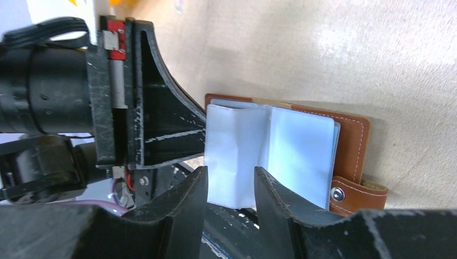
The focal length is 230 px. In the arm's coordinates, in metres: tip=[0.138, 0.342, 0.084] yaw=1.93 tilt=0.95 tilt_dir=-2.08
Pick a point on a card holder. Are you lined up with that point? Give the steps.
Card holder: pixel (365, 193)
Where the gripper would land if it went straight down: (275, 158)
Offset right in the picture ≈ 0.066 m
Offset up in the picture ≈ -0.011 m
Picture right, in the arm's axes = (cos(yaw), sin(yaw)) = (cos(1.93), sin(1.93)) = (-0.352, 0.936)
Picture up, in the arm's axes = (-sin(yaw), cos(yaw)) = (-0.936, -0.352)
Move = offset right × picture right + offset up × picture up = 0.066 × (-0.352, 0.936) + (-0.011) × (-0.936, -0.352) = (-0.013, 0.066) m
New position = tip + move = (0.138, 0.342) + (-0.013, 0.066) = (0.125, 0.408) m
Distance to move = √((-0.013)² + 0.066²) = 0.067 m
Lined up (within 0.02 m)? 0.067 ≥ 0.02, so no
